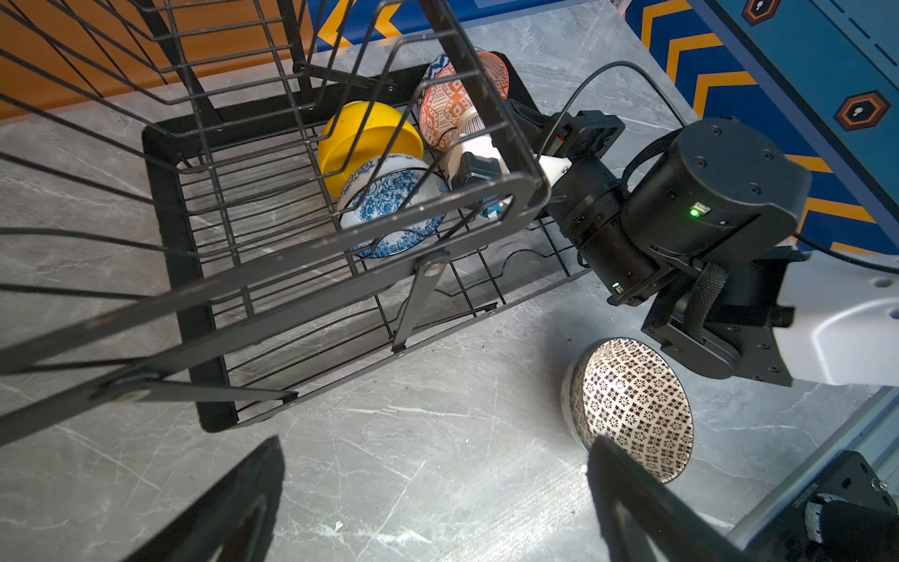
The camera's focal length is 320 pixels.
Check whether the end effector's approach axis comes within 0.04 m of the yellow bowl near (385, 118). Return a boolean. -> false
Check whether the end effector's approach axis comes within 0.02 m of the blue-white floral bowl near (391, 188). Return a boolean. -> false
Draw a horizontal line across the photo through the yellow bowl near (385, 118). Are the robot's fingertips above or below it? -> below
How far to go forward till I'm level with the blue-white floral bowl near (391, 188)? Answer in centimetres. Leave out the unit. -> 21.9
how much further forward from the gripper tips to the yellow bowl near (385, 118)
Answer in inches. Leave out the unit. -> 10.2
